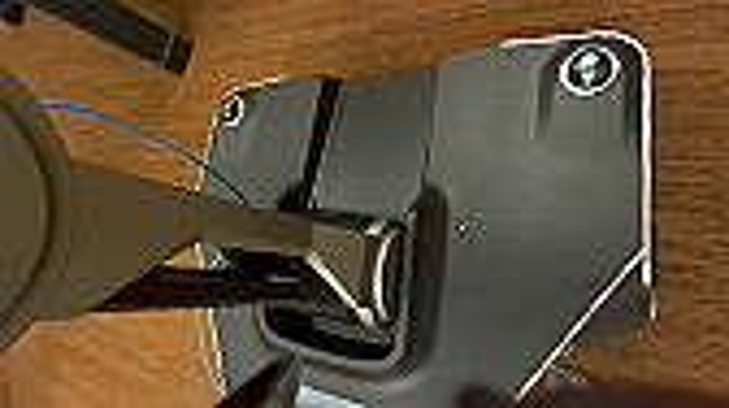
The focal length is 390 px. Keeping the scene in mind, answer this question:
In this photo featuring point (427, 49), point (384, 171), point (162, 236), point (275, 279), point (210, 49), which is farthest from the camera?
point (210, 49)

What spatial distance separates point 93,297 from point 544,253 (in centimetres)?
39.1

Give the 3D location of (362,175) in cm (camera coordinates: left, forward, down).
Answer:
(0.2, 57.1, -4.1)

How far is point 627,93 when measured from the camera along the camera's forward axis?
16.19 inches

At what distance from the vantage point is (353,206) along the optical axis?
0.561 meters

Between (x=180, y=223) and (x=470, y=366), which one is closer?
(x=180, y=223)

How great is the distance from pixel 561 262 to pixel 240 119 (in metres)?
0.531

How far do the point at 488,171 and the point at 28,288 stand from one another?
1.362 feet

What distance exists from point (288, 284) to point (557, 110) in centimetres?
34.7

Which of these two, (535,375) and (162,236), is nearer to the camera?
(162,236)

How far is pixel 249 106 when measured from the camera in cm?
67.2

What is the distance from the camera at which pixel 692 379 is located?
45.4 centimetres

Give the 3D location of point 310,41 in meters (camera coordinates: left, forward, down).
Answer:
(0.116, 0.851, -0.353)

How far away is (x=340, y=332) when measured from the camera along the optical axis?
1.793 ft

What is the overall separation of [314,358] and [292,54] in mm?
637

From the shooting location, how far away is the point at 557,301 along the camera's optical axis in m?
0.397

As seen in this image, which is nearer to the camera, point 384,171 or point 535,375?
point 535,375

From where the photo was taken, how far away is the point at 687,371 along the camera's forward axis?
44.4cm

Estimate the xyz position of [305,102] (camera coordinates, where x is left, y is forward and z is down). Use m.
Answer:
(0.091, 0.619, -0.161)

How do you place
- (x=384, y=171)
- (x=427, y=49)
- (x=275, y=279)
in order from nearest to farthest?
(x=275, y=279) < (x=384, y=171) < (x=427, y=49)

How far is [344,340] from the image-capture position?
52.5cm

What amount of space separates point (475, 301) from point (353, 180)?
24.6 centimetres

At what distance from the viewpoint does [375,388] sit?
444 mm
